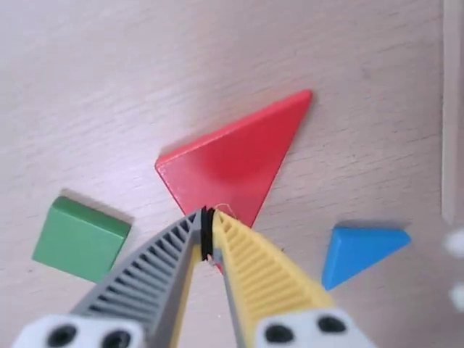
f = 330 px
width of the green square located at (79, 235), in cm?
The green square located at (79, 235) is approximately 3.4 cm in width.
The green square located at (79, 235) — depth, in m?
Along the camera's viewing axis, the green square located at (79, 235) is 0.150 m out.
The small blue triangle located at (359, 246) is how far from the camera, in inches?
The z-distance from the camera to the small blue triangle located at (359, 246) is 6.0 in.
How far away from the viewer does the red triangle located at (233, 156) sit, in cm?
The camera is separated from the red triangle located at (233, 156) by 13.4 cm.
